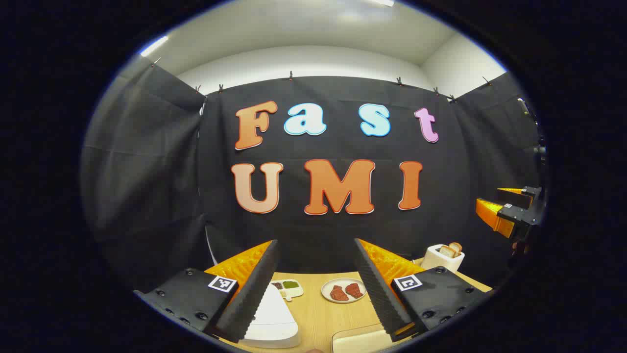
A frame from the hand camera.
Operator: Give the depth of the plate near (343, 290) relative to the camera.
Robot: 505 mm
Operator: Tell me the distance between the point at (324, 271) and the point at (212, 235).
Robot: 754 mm
